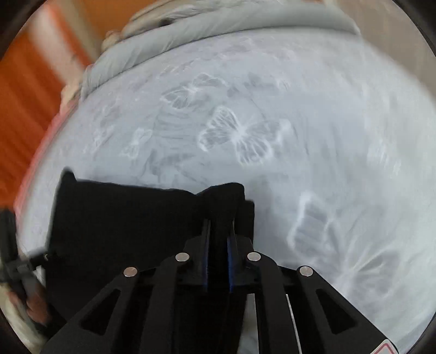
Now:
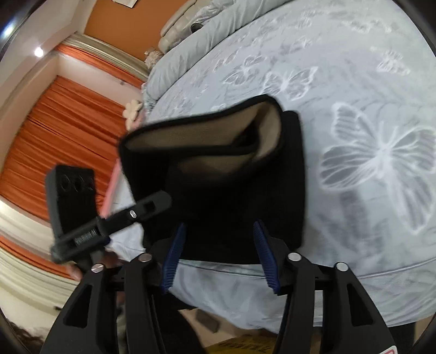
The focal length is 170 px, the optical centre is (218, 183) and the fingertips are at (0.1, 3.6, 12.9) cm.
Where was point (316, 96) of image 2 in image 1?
[280, 171]
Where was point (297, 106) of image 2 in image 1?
[250, 180]
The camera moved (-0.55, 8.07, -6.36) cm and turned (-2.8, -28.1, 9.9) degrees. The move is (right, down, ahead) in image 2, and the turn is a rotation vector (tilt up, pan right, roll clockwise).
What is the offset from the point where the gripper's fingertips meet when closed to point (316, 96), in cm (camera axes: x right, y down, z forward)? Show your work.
Match in image 1: (280, 171)
Lens distortion: too large to triangulate
Depth ≈ 17.6 cm
Right of the camera ≈ 12.9 cm
Down from the camera ≈ -11.5 cm
From the fingertips = (right, down, depth) - fingertips = (12.9, -11.5, 17.6) - (0.1, 3.6, 12.9) = (12.8, -15.1, 4.7) cm
Between the fingers? no
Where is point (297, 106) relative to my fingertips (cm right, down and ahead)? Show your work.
Match in image 1: (250, 180)
Lens distortion: too large to triangulate
Depth ≈ 19.6 cm
Right of the camera ≈ 10.6 cm
Down from the camera ≈ -10.4 cm
From the fingertips = (right, down, depth) - fingertips = (10.6, -10.4, 19.6) - (0.1, 3.6, 12.9) = (10.5, -14.0, 6.7) cm
Between the fingers? no
